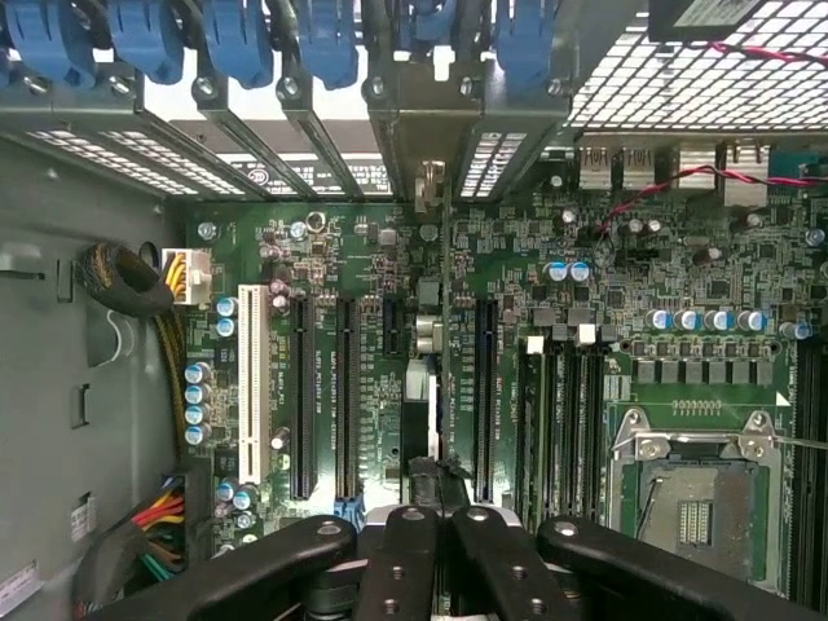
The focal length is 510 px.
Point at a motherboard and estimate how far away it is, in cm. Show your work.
Position in the image: (608, 378)
Opposite edges: (191, 386), (798, 392)
Size in pixels = sqrt((798 - 191)^2 + (392 - 386)^2) = 607 px
Physical size: about 27.1 cm
Depth = focal length * physical size / size in pixels = 510 * 27.1 / 607 = 22.8 cm
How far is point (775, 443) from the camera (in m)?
0.225
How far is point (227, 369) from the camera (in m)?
0.229
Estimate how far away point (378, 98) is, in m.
0.120
